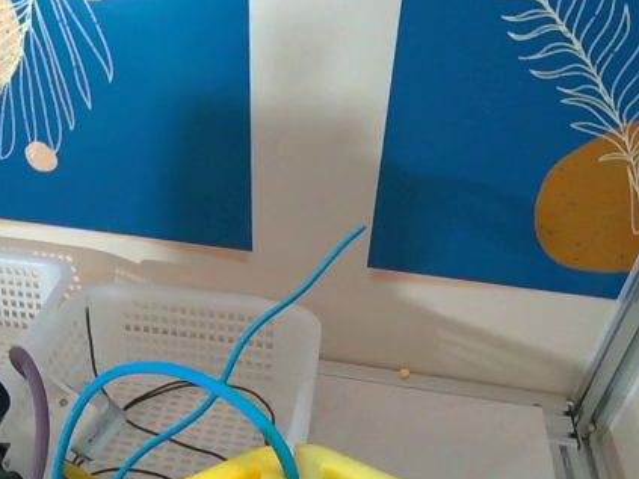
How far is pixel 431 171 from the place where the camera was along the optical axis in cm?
55.7

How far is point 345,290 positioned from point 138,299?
22.3 cm

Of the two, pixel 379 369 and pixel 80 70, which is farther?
pixel 379 369

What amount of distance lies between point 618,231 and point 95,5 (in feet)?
1.690

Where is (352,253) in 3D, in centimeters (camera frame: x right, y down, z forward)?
(3.4, 1.5, 62.3)

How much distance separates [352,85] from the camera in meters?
0.522

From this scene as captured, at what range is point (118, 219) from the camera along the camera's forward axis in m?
0.642

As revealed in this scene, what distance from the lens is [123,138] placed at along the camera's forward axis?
1.912 feet

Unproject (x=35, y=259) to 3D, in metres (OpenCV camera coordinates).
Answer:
(-0.318, 0.022, 0.646)

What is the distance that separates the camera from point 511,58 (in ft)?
1.615

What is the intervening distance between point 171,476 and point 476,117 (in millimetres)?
429

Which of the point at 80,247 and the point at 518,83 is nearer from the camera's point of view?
the point at 518,83

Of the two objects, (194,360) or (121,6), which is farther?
(194,360)

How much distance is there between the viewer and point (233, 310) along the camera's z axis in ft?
1.999

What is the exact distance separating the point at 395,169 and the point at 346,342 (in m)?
0.232

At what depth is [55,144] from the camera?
0.598 m

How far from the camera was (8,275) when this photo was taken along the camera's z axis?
65.0 centimetres
